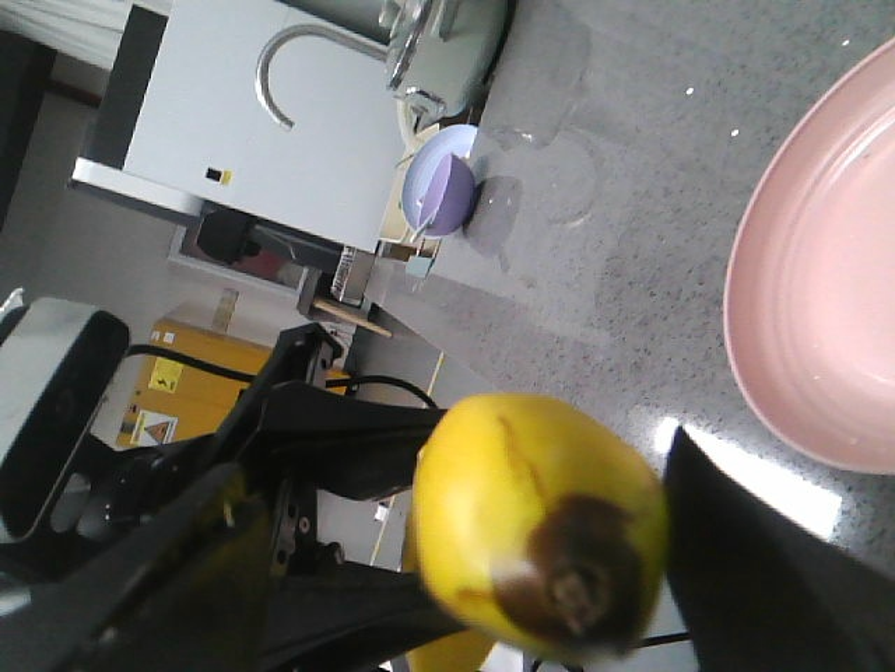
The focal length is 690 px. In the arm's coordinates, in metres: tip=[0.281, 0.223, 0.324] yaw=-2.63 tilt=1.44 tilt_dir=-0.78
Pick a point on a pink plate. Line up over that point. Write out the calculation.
Pink plate: at (808, 294)
Where the gripper would land: (460, 509)
Gap right in the image ≈ -0.025 m (as if seen from straight overhead; perspective puts the point's pixel right of the landing spot)
Gap up in the image ≈ 0.208 m
Image right, in the arm's axes = (cos(yaw), sin(yaw)) = (cos(-2.63), sin(-2.63)) = (-0.872, -0.490)
Image up, in the arm's axes = (-sin(yaw), cos(yaw)) = (0.490, -0.872)
Move = gap right × image right + gap up × image up = -0.025 × (-0.872, -0.490) + 0.208 × (0.490, -0.872) = (0.124, -0.169) m
Target = tip + move = (0.281, 0.223) + (0.124, -0.169) = (0.405, 0.054) m
Distance to move = √(0.124² + (-0.169)²) = 0.210 m
Lined up already (within 0.02 m)? 0.210 ≥ 0.02, so no
